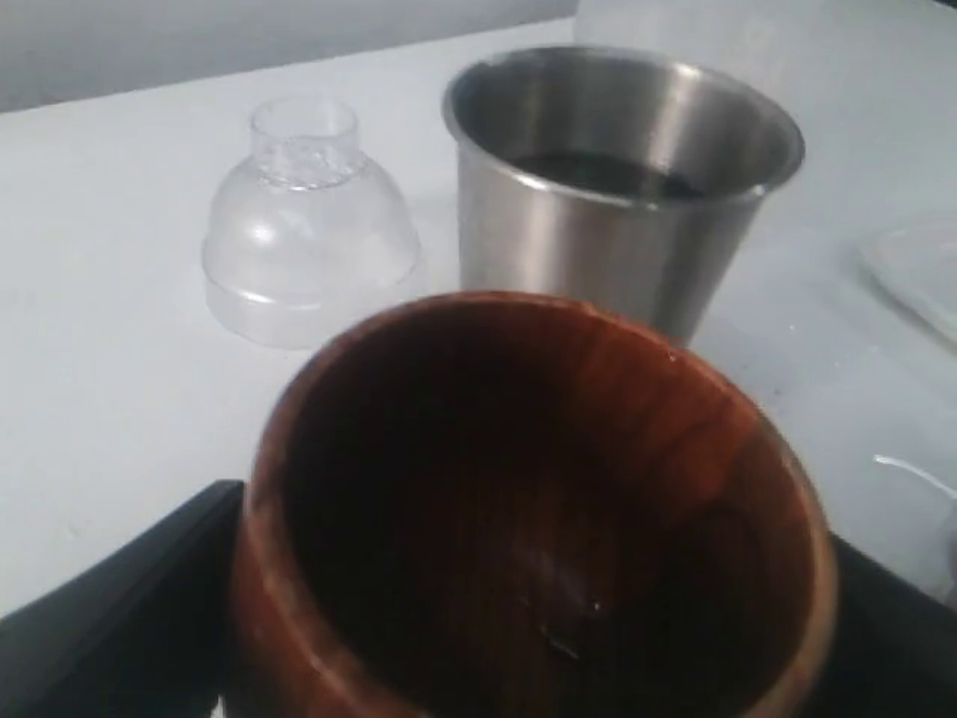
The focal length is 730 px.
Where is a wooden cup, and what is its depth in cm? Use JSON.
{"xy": [524, 525], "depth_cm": 12.9}
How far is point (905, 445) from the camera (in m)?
0.267
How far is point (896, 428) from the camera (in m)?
0.273
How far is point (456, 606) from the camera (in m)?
0.128
